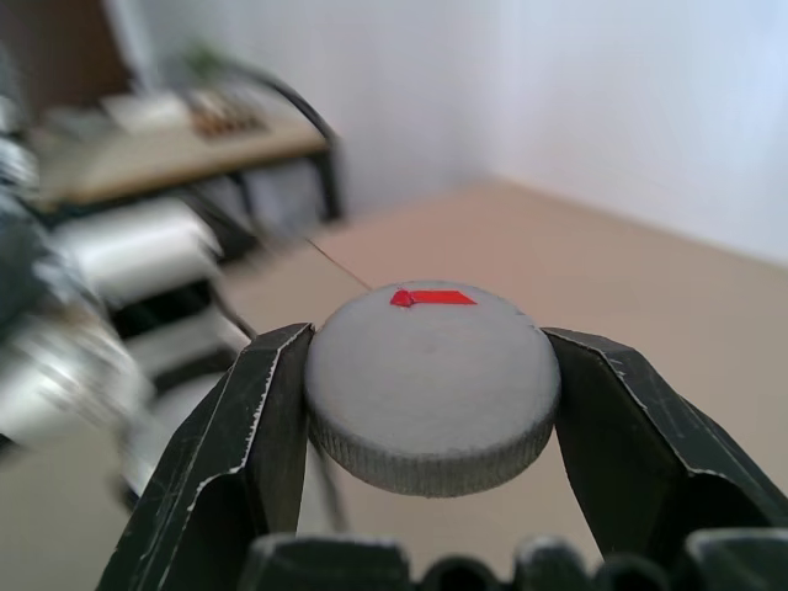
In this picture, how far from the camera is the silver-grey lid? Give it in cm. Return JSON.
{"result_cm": 8}
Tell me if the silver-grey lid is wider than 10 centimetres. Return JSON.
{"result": false}
